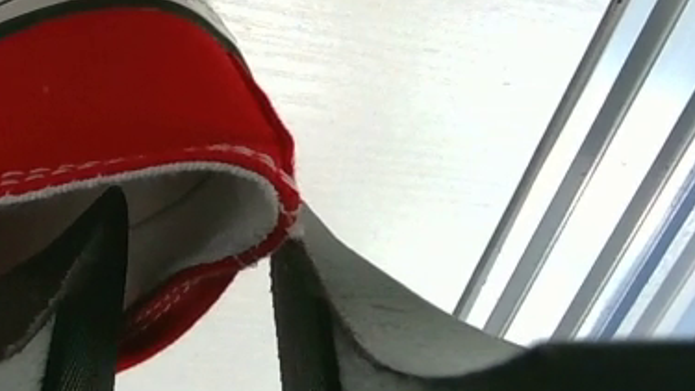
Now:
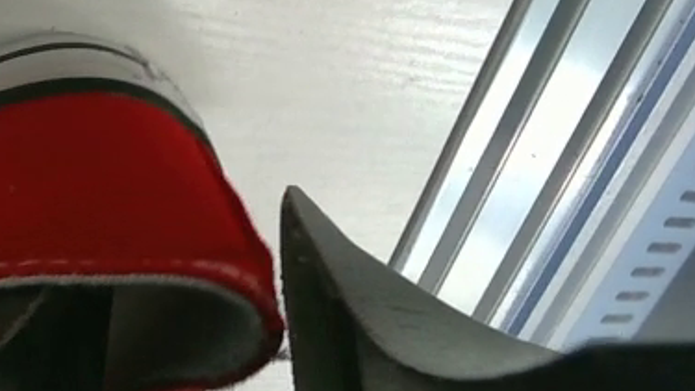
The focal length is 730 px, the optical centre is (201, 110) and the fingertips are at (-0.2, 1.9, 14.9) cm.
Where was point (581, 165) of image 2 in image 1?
[671, 177]
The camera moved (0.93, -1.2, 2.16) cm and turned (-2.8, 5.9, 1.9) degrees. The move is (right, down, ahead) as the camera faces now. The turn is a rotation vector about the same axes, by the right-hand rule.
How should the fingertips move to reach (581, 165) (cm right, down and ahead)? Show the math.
In image 1: (671, 177)
Lens distortion: small
Corrected for the turn = (671, 177) rotated by (2.8, -5.9, -1.9) degrees = (571, 125)
Parallax in y = 125 - 165 = -40 px
Pixels from centre = 125 - 110 = 15 px
Depth = (focal length · move down - pixels from centre · move ahead) / parallax = (730 · (-1.2) - 15 · 2.16) / (-40) = (-876 - 32.4) / (-40) = -908.4 / (-40) = 22.7 cm
Right of the camera = (x - centre x) · depth / focal length = (581 - 201) · 22.7 / 730 = 11.8 cm
Down from the camera = (y - centre y) · depth / focal length = (165 - 110) · 22.7 / 730 = 1.7 cm
From the fingertips = (right, down, depth) - fingertips = (11.8, 1.7, 22.7) - (-0.2, 1.9, 14.9) = (12.0, -0.2, 7.8) cm
Between the fingers? no
